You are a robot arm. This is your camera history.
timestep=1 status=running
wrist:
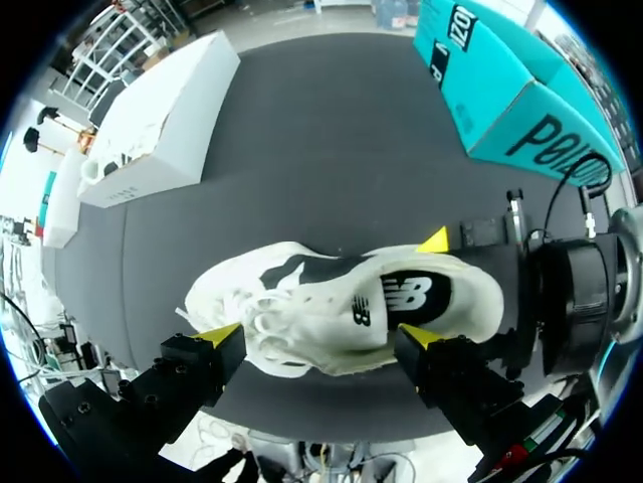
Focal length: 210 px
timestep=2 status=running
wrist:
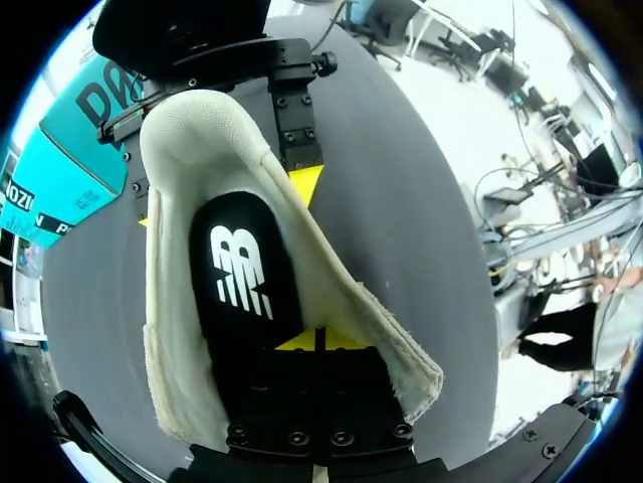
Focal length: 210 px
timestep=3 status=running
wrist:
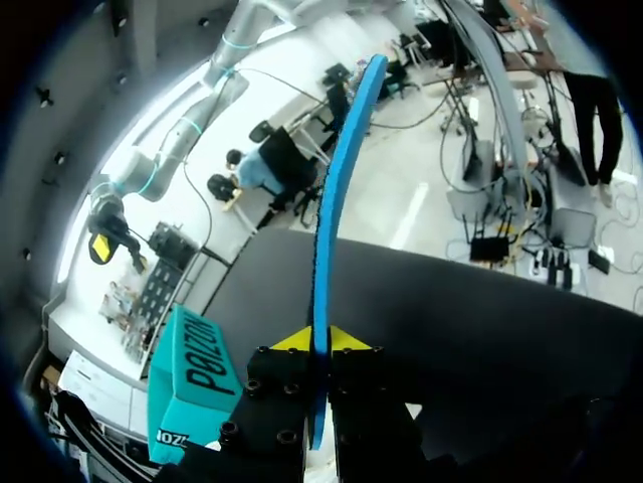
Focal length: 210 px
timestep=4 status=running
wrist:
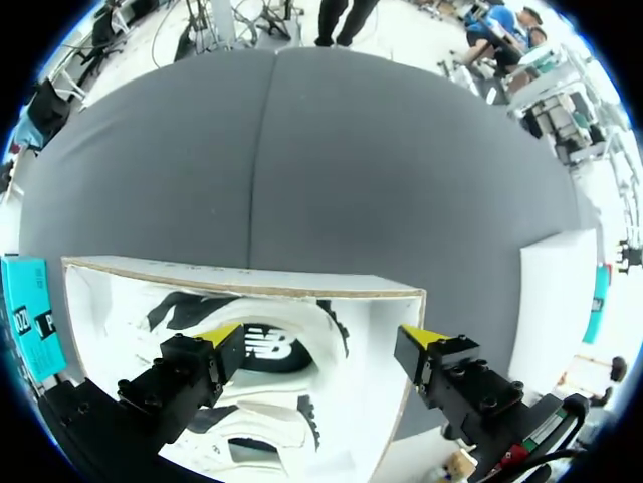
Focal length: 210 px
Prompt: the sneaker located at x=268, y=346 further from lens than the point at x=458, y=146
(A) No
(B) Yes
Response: A

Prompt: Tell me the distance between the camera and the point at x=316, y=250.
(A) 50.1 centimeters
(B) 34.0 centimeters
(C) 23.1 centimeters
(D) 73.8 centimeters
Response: C

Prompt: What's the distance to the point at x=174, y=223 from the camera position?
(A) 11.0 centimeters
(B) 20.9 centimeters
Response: B

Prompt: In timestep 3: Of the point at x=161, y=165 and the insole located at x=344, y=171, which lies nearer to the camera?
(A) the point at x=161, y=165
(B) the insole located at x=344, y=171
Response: B

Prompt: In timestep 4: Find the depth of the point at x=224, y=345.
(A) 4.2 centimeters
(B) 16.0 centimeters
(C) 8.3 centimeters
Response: C

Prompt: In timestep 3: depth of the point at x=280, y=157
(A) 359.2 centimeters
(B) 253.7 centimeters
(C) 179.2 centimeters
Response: C

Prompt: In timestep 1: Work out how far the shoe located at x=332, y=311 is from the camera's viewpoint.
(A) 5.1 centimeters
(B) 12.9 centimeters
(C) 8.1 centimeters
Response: B

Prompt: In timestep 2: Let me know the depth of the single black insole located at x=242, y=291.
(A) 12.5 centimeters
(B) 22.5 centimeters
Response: A

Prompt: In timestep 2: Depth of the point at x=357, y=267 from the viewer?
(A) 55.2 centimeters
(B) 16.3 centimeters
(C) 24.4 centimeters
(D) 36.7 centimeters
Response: B

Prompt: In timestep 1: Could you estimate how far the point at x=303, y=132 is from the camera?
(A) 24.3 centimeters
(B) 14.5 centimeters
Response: A

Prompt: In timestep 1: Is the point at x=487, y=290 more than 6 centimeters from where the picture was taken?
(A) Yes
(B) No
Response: A

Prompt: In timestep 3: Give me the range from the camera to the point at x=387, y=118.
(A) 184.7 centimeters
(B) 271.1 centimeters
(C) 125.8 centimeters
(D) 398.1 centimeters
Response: B

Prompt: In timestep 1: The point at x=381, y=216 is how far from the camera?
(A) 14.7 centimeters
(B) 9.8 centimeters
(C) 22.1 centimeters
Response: C

